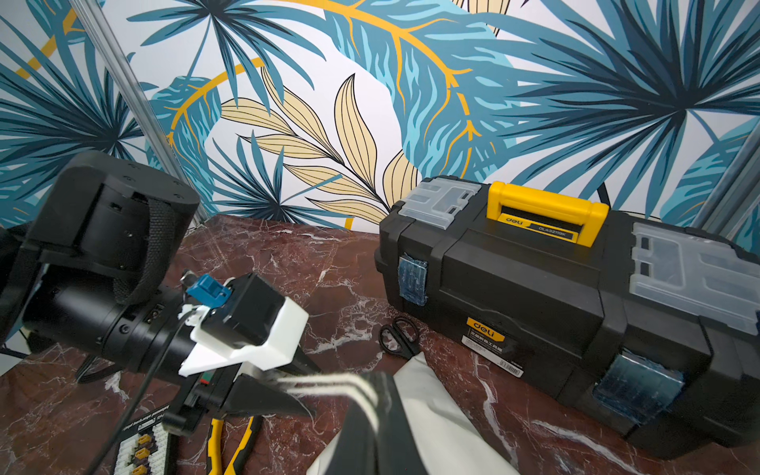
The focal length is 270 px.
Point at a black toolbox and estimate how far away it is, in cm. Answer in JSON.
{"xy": [608, 304], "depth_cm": 26.2}
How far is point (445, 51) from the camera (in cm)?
45.4
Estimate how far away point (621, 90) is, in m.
0.41
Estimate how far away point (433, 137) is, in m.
0.54
